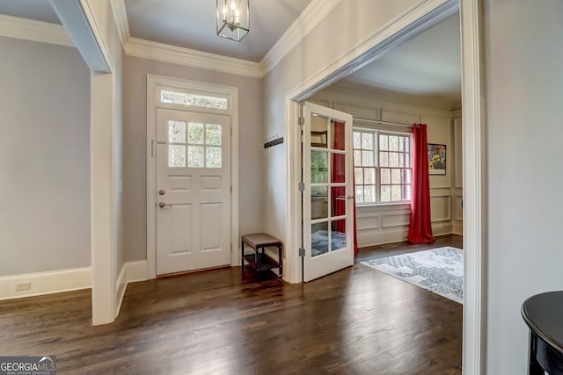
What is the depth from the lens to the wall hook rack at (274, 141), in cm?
329.3
